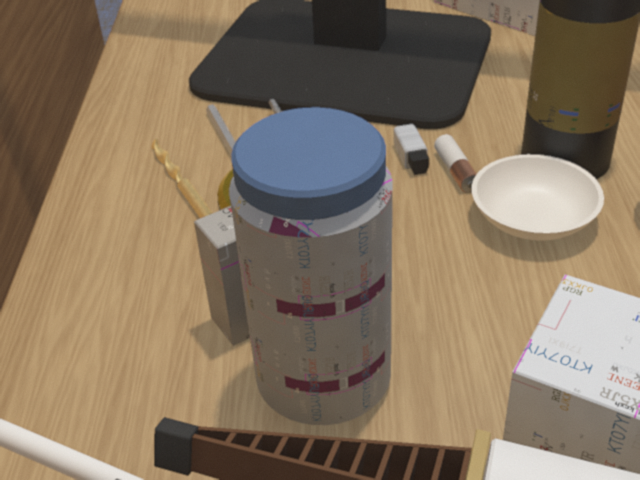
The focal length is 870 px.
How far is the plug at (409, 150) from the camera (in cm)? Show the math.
Physical size: about 1.8 cm
Edges: (399, 155), (423, 144)
Size in pixels = sqrt((423 - 399)^2 + (155 - 144)^2) = 26 px
Distance from the camera = focal length * physical size / size in pixels = 870 * 1.8 / 26 = 60.2 cm
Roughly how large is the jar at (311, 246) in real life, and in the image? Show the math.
Physical size: about 15.4 cm
Edges: (311, 108), (311, 424)
Size in pixels = 424 - 108 = 316 px
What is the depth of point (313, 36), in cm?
73.2
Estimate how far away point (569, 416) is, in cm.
37.4
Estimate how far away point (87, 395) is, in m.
0.46
